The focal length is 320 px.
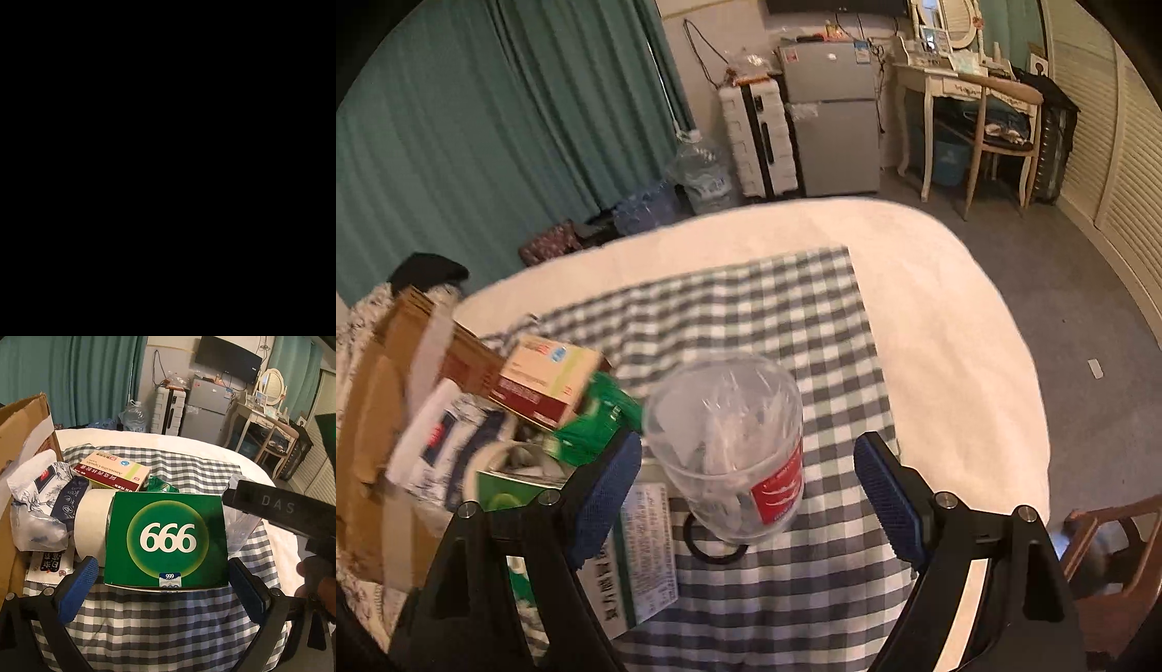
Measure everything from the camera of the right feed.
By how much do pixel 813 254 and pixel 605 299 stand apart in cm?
18.7

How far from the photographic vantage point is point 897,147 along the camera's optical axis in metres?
1.389

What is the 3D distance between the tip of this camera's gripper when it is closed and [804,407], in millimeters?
66

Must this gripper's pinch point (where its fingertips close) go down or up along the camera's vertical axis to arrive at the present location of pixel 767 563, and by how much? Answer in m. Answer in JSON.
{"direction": "down", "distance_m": 0.078}

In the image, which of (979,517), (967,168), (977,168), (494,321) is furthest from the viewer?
(967,168)

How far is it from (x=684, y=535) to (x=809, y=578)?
0.246 feet

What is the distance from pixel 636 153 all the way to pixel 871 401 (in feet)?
6.610

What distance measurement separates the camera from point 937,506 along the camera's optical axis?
0.218 ft

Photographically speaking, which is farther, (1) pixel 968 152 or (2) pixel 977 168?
(1) pixel 968 152

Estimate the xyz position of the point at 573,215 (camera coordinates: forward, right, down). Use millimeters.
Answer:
(1733, -1152, -860)

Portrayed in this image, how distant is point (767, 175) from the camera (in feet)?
4.338

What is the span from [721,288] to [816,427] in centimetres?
13.0

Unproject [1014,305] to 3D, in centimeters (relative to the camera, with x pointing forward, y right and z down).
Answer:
(84.3, 95.7, -14.7)

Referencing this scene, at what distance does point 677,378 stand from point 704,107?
1797 millimetres

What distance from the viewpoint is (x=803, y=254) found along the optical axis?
0.814ft

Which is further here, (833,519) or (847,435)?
(847,435)

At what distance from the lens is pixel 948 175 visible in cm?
123.3

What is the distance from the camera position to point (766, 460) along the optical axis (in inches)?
3.79

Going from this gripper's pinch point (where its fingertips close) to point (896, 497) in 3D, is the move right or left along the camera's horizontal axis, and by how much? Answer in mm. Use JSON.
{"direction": "right", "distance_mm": 40}

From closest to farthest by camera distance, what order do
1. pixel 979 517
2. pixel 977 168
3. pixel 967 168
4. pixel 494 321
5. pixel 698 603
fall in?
pixel 979 517
pixel 698 603
pixel 494 321
pixel 977 168
pixel 967 168

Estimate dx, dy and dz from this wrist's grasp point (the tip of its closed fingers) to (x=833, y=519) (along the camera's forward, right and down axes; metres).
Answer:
(0.016, 0.043, 0.054)

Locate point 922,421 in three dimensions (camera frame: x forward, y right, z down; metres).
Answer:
(0.161, 0.099, 0.043)

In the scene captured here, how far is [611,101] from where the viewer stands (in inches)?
51.45

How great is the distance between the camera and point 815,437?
17.5cm

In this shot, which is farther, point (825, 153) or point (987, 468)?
point (825, 153)

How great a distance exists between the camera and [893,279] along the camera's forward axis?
0.223 m

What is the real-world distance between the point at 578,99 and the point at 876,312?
208.9 cm
